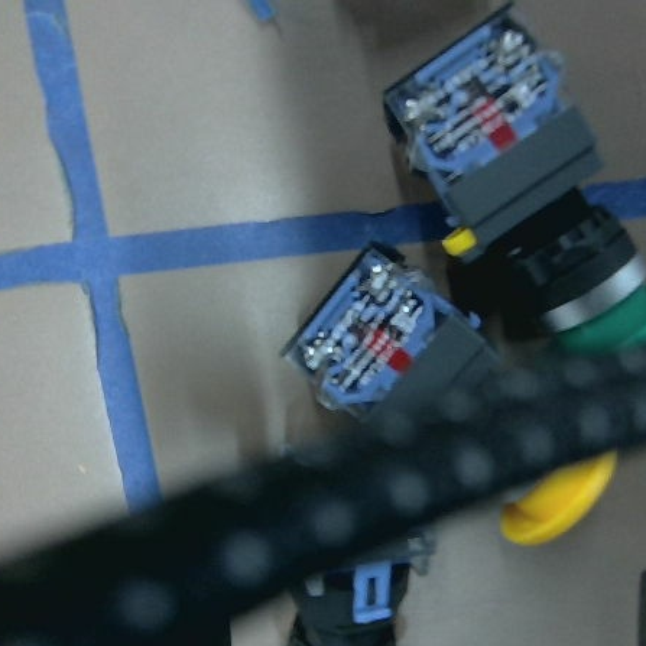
Prompt: How far is the yellow cap seen at (564, 497) from the end effector fingertips? Measure in centimetres. Roughly is fine. Say it as you would aloud.
Response: Four centimetres

